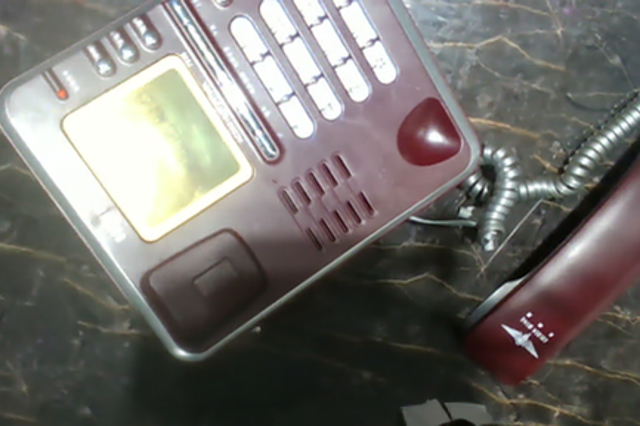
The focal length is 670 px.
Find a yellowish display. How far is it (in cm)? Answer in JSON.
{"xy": [148, 135], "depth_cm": 33.8}
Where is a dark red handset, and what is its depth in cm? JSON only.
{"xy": [543, 308], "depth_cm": 39.5}
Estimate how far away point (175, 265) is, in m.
0.348
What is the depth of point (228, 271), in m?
0.356
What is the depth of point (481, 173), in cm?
40.1
